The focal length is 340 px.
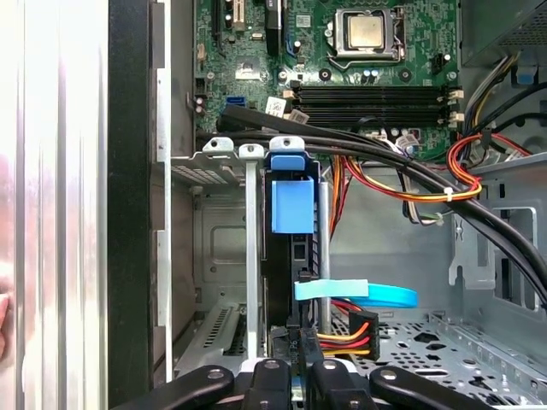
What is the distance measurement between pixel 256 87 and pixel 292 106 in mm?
39

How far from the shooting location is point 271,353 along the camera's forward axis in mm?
165

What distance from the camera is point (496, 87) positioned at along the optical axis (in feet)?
1.006

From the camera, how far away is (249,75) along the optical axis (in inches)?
12.18

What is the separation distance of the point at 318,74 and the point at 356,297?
223 mm

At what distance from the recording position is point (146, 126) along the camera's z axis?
0.151m

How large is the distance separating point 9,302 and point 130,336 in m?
0.254

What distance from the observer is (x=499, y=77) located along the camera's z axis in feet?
0.978

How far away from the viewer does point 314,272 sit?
17.7 cm

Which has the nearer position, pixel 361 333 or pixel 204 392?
pixel 204 392

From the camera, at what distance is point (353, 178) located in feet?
1.068

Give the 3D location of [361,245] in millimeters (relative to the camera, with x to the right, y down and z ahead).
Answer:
(84, 35, 323)

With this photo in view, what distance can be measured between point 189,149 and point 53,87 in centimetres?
15.8

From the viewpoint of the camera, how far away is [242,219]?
1.042 ft

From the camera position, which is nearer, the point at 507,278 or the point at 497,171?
the point at 497,171

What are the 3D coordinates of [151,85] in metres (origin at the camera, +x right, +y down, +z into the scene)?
(-0.056, -0.057, 0.154)

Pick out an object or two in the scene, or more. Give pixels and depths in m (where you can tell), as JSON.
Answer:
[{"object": "light blue data cable", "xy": [359, 292]}, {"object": "disk", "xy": [290, 206], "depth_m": 0.167}]
